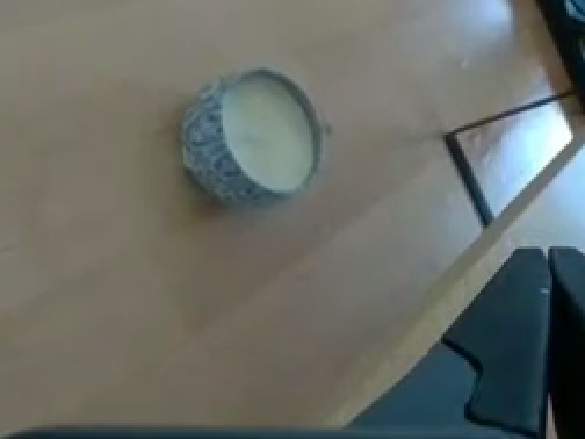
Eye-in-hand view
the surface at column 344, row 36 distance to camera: 17.5 inches
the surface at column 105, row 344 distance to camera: 12.4 inches
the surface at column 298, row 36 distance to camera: 16.4 inches
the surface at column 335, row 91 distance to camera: 16.8 inches
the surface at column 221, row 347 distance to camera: 13.7 inches
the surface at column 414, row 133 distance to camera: 18.3 inches
